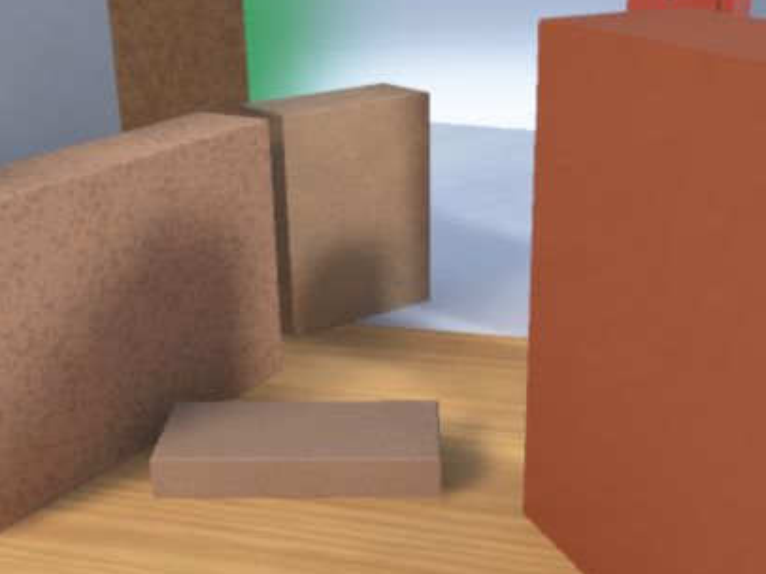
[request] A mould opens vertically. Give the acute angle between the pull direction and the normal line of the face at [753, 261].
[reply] About 90°.
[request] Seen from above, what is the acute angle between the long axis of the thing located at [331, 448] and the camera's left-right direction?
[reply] About 1°.
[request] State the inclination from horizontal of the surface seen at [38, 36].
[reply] About 90°.
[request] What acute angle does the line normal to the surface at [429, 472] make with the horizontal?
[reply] About 0°.
